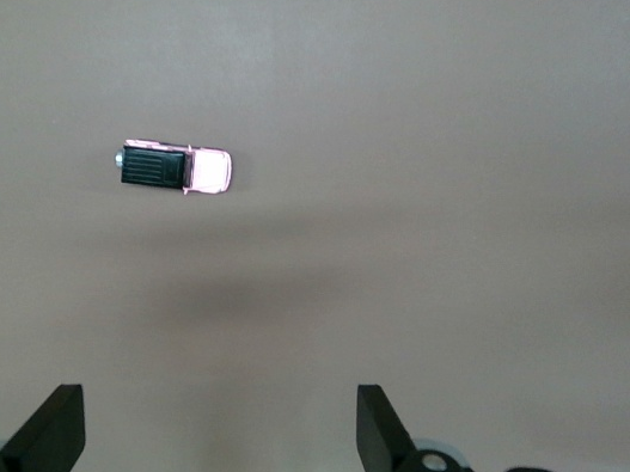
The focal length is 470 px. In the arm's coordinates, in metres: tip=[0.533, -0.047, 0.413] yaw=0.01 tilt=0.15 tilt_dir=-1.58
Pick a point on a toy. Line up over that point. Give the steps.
Toy: pixel (176, 169)
Spot straight below the gripper: (243, 187)
Gap right in the picture ~ -0.075 m
Gap up in the picture ~ 0.029 m
Picture right, in the arm's axes = (cos(yaw), sin(yaw)) = (cos(0.01), sin(0.01)) = (1.000, 0.010)
Picture up, in the arm's axes = (-sin(yaw), cos(yaw)) = (-0.010, 1.000)
Move = gap right * picture right + gap up * picture up = -0.075 * (1.000, 0.010) + 0.029 * (-0.010, 1.000) = (-0.075, 0.028) m
New position = tip + move = (0.533, -0.047) + (-0.075, 0.028) = (0.458, -0.019) m
Distance to move = sqrt((-0.075)**2 + 0.028**2) = 0.080 m
Already lined up (within 0.02 m)? 0.080 >= 0.02, so no
